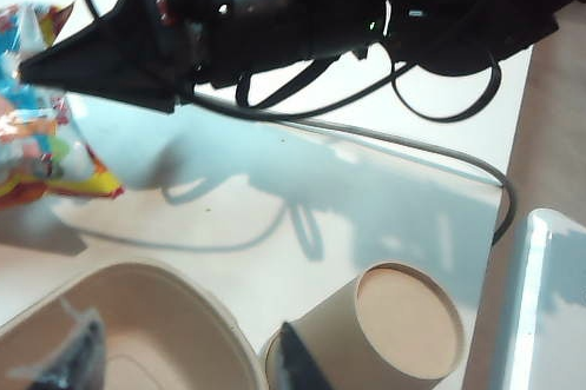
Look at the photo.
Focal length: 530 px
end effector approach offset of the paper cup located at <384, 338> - 92 mm
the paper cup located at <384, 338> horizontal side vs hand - Right
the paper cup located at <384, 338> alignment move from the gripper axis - 69 mm to the right; 110 mm down
